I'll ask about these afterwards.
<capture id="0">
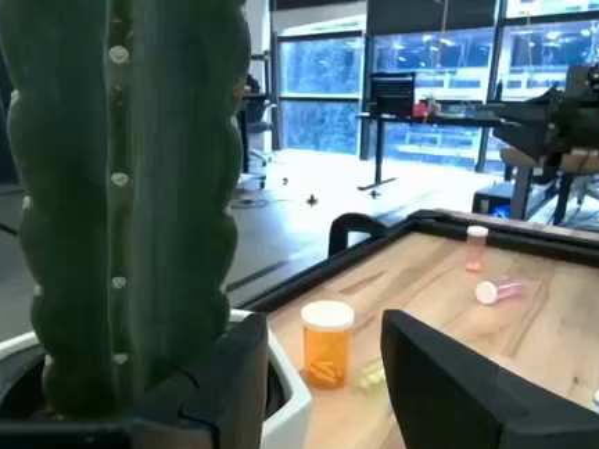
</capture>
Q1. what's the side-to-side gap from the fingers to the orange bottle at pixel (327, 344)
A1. Right: 27 mm.

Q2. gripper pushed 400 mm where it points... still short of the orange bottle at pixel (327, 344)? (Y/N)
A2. N.

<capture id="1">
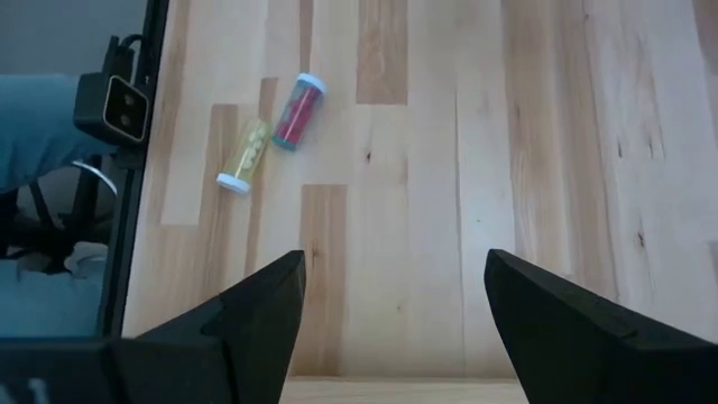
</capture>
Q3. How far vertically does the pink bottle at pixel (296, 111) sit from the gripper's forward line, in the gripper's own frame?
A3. Up: 22 mm.

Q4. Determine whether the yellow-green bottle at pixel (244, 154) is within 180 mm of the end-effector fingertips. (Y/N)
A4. N.

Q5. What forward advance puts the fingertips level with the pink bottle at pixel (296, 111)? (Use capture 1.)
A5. About 221 mm.

